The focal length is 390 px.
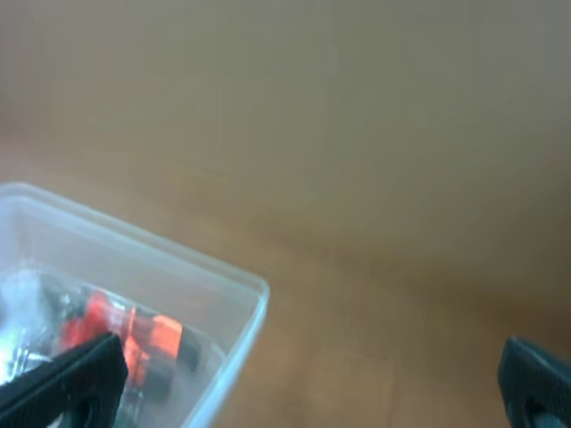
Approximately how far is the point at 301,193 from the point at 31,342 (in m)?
0.474

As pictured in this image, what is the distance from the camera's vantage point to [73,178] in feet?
2.127

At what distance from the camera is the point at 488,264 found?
68.2 cm

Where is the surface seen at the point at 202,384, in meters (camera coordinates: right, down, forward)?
(-0.080, 0.168, 0.385)

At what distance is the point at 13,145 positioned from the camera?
2.291 feet

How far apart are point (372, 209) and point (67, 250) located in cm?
48.4

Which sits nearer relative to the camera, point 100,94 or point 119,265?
point 119,265

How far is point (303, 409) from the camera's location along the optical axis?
384 mm

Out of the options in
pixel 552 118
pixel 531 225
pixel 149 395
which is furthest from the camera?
pixel 531 225

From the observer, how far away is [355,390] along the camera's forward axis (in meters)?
0.413

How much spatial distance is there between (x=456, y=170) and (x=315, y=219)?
0.843 ft

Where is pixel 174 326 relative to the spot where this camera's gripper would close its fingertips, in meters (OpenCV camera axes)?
(-0.129, 0.091, 0.345)

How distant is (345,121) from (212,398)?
1.630ft

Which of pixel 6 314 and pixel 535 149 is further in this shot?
pixel 535 149

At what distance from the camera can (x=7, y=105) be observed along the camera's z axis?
830mm

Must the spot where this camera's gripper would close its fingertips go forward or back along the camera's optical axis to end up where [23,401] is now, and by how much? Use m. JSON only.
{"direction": "back", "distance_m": 0.029}

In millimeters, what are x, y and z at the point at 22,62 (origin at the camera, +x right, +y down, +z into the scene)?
(-524, -303, 801)

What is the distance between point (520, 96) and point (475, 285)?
31.0 cm

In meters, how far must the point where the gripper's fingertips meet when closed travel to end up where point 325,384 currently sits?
0.354

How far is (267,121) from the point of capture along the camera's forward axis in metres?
0.694

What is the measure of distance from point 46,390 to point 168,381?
345mm

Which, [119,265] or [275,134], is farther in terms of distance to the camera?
[275,134]

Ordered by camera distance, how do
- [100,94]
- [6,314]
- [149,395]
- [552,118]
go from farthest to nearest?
1. [100,94]
2. [552,118]
3. [6,314]
4. [149,395]

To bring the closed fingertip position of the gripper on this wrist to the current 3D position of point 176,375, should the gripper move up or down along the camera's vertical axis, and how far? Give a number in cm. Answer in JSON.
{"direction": "down", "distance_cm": 12.5}

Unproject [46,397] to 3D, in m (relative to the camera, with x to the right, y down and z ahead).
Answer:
(-0.042, 0.033, 0.071)

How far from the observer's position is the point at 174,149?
780 mm

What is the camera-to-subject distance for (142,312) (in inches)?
17.57
